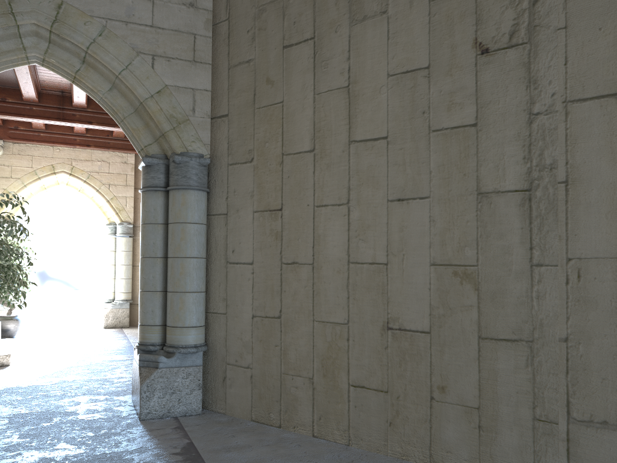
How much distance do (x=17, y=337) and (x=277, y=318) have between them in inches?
228

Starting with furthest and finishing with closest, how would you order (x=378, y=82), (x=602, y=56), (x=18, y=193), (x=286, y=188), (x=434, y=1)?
(x=18, y=193)
(x=286, y=188)
(x=378, y=82)
(x=434, y=1)
(x=602, y=56)

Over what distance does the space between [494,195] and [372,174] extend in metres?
0.69

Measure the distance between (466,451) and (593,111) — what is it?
1.64m

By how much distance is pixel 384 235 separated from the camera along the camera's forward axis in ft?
9.43

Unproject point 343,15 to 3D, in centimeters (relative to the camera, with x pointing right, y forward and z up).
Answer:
(20, 309, 139)

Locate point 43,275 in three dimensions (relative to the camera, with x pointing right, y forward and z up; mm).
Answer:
(-5041, 10138, -357)

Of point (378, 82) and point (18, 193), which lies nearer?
point (378, 82)

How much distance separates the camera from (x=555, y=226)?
2.34 meters

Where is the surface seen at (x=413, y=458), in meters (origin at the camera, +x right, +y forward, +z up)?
(0.54, 2.73, -1.03)

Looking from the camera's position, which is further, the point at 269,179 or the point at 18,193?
the point at 18,193

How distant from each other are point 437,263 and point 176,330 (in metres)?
1.81

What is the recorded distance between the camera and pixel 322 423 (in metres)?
3.09

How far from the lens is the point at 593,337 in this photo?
2.23 m

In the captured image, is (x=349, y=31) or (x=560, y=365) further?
(x=349, y=31)

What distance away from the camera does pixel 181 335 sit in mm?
3549

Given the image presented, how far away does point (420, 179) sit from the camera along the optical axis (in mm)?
2752

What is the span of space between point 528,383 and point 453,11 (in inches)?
72.1

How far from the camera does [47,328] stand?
8.75 m

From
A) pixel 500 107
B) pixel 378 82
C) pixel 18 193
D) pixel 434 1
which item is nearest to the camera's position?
pixel 500 107

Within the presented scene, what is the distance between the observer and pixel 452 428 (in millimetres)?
2604

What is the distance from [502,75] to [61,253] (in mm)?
9638

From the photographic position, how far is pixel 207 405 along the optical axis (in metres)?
3.71
